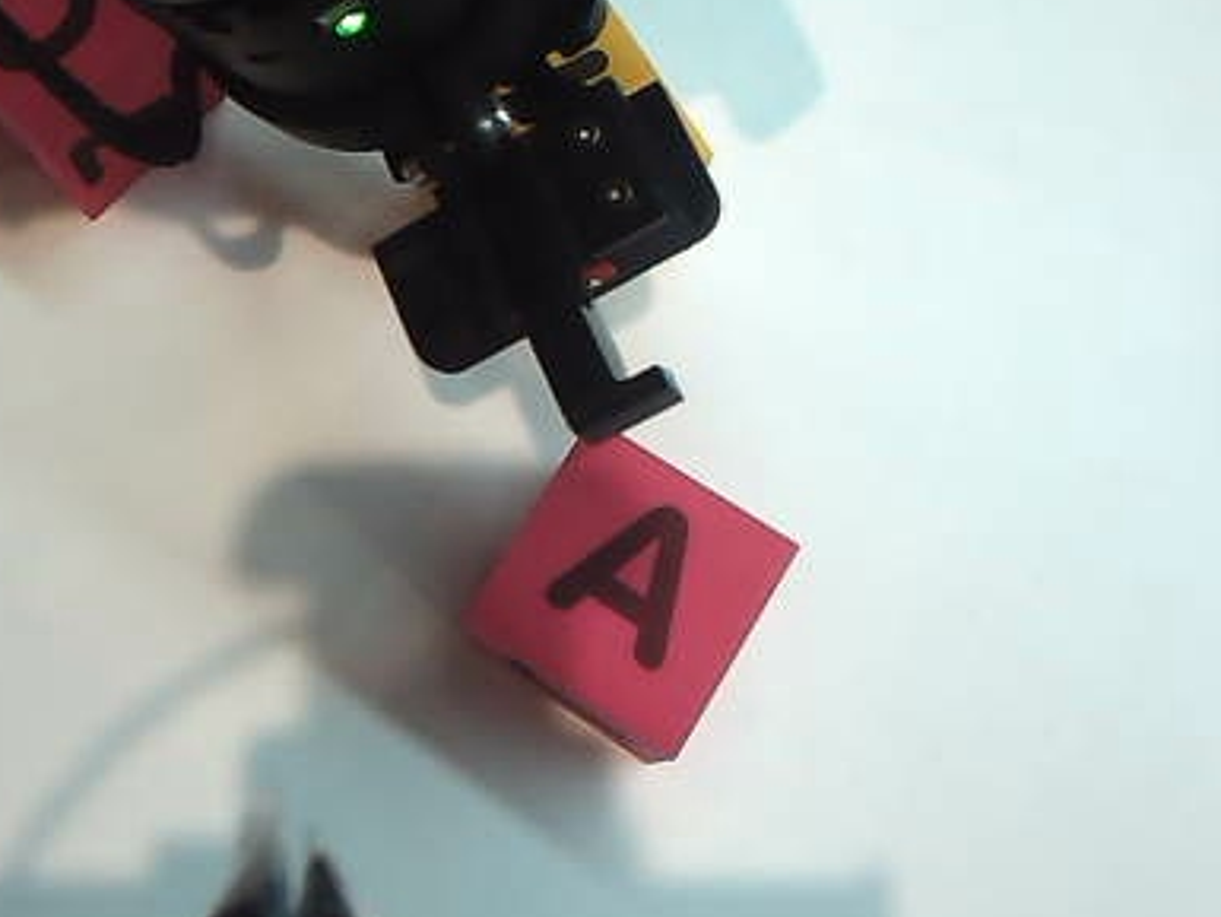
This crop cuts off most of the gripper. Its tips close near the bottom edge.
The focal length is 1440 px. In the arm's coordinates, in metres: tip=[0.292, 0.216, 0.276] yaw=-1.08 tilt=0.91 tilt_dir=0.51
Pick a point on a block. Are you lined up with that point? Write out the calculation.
Block: pixel (635, 591)
Spot straight below the gripper: (418, 877)
Gap right in the image: about 0.044 m
Gap up in the image: about 0.056 m
Image right, in the arm's axes = (cos(yaw), sin(yaw)) = (cos(-1.08), sin(-1.08)) = (0.471, -0.882)
Image up, in the arm's axes = (-sin(yaw), cos(yaw)) = (0.882, 0.471)
Move = gap right * image right + gap up * image up = 0.044 * (0.471, -0.882) + 0.056 * (0.882, 0.471) = (0.070, -0.012) m
Target = tip + move = (0.292, 0.216) + (0.070, -0.012) = (0.362, 0.204) m
Distance to move = sqrt(0.070^2 + (-0.012)^2) = 0.071 m
Lined up (within 0.02 m)? 0.071 >= 0.02, so no
